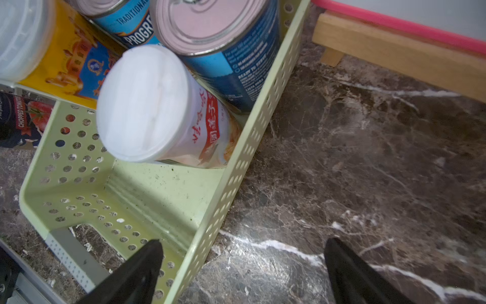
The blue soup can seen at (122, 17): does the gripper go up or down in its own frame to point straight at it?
up
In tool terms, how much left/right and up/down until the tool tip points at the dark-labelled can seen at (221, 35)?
left: 12 mm / up: 101 mm
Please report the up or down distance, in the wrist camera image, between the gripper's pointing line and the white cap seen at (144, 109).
up: 66 mm
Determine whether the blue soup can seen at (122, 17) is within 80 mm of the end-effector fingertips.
nope
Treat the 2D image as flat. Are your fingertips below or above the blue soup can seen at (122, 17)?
below
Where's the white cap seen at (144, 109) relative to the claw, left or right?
left
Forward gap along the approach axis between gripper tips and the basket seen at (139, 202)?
123 mm
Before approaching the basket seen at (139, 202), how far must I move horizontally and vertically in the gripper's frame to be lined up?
left: 146 mm / down: 78 mm
